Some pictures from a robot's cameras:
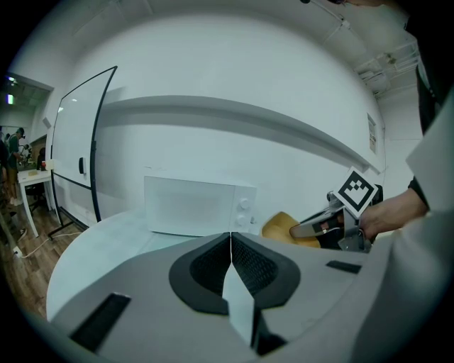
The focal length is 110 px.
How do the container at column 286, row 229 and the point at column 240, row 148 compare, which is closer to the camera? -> container at column 286, row 229
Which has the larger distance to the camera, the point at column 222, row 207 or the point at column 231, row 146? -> point at column 231, row 146
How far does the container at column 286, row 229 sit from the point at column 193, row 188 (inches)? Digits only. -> 12.7
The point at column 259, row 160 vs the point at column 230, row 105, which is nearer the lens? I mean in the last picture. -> point at column 230, row 105
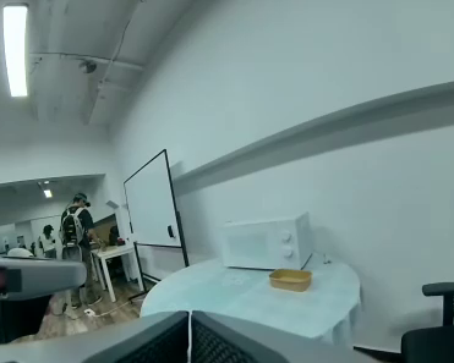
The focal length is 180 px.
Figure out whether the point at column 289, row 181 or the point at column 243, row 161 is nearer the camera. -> point at column 289, row 181
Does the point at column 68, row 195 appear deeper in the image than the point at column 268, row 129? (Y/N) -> Y
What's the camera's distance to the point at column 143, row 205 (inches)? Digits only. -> 75.4
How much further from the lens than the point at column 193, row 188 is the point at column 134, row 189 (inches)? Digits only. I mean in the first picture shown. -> 13.8
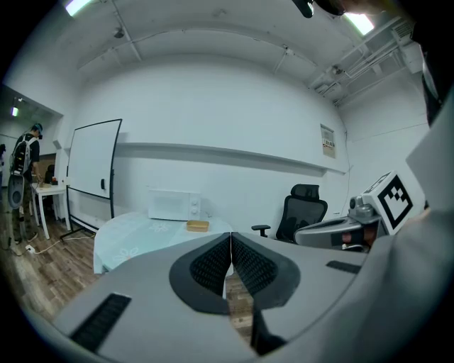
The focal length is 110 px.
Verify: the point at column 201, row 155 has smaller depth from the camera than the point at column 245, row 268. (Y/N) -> N
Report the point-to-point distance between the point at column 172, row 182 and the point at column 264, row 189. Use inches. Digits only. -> 44.4
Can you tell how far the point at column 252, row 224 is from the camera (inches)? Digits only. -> 51.5
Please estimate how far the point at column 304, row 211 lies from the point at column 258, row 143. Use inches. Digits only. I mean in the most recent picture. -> 35.9
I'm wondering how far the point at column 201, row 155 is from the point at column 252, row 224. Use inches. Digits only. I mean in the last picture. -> 41.9
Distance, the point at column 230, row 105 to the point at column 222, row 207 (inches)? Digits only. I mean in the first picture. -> 25.1
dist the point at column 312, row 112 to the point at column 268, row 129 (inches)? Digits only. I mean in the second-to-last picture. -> 10.5
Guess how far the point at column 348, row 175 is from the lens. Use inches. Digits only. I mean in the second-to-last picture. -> 38.0
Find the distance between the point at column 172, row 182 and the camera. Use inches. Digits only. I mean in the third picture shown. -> 46.1
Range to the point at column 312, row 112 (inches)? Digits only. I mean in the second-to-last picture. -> 37.3
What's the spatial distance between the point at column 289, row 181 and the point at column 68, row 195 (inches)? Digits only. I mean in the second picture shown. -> 203.5
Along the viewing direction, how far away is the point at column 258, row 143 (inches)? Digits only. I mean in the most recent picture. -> 45.7
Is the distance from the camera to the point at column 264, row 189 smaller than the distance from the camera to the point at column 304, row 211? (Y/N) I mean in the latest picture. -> N
